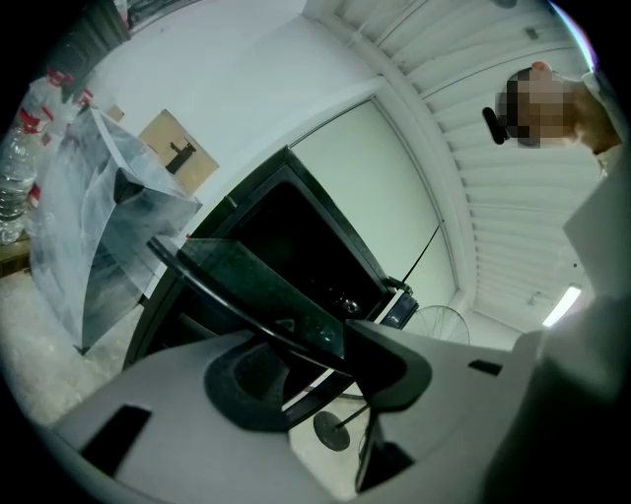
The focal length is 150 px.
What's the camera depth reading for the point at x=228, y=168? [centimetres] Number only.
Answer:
66
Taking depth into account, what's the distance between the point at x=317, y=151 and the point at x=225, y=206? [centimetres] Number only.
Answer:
108
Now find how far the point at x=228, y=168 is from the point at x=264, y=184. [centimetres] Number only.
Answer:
70
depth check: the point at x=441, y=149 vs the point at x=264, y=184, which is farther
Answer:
point at x=441, y=149
